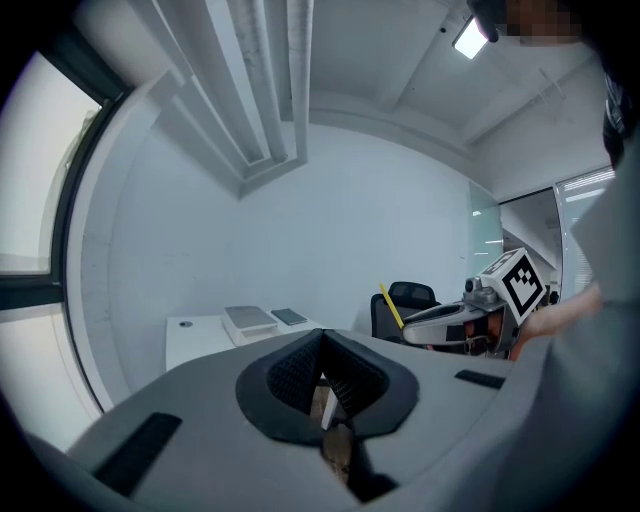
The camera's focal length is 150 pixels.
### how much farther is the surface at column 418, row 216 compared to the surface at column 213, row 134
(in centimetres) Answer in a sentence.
The depth offset of the surface at column 418, row 216 relative to the surface at column 213, row 134 is 62.9 cm.

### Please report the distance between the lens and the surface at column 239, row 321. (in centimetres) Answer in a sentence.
The surface at column 239, row 321 is at a depth of 57.9 cm.

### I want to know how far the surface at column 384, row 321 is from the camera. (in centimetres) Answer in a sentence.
The distance between the lens and the surface at column 384, row 321 is 96.3 cm.

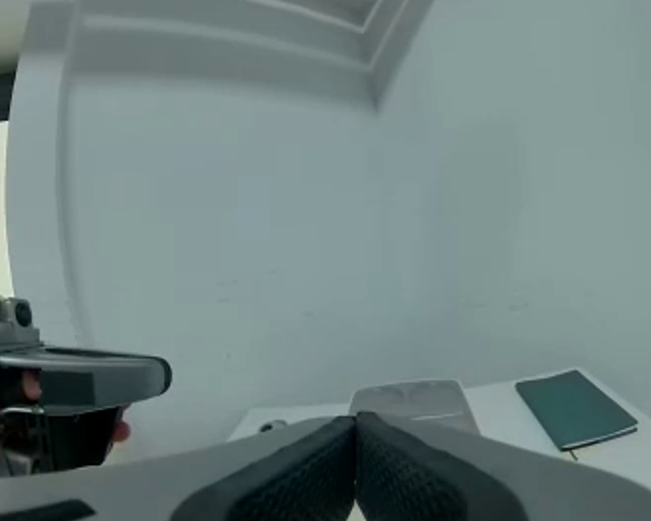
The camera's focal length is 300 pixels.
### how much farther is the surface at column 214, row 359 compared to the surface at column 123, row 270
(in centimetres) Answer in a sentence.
The depth offset of the surface at column 214, row 359 relative to the surface at column 123, row 270 is 8.8 cm.

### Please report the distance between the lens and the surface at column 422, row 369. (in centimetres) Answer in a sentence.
The surface at column 422, row 369 is at a depth of 99.3 cm.

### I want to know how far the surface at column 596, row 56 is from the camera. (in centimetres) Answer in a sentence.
The distance between the lens and the surface at column 596, row 56 is 41.7 cm.

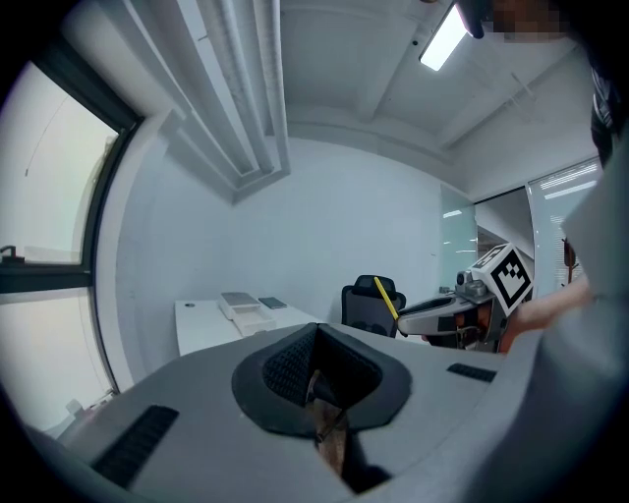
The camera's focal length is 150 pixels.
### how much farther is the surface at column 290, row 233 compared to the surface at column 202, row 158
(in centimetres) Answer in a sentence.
The depth offset of the surface at column 290, row 233 relative to the surface at column 202, row 158 is 60.7 cm.

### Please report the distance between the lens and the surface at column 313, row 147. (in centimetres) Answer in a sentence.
The surface at column 313, row 147 is at a depth of 148.4 cm.

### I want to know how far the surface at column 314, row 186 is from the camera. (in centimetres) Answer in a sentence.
The distance between the lens and the surface at column 314, row 186 is 144.9 cm.

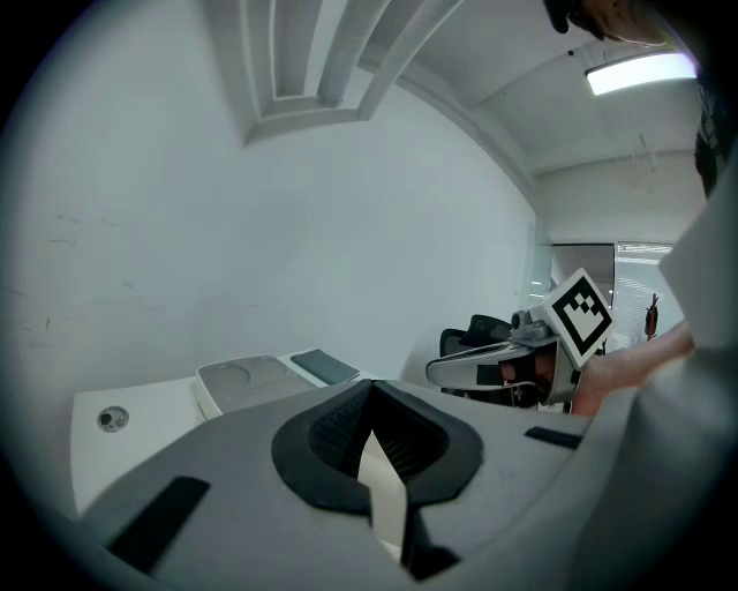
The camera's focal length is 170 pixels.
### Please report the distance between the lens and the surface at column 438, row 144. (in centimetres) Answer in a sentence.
The surface at column 438, row 144 is at a depth of 92.2 cm.

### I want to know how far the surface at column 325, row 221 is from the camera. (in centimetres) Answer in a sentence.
The distance between the lens and the surface at column 325, row 221 is 74.1 cm.

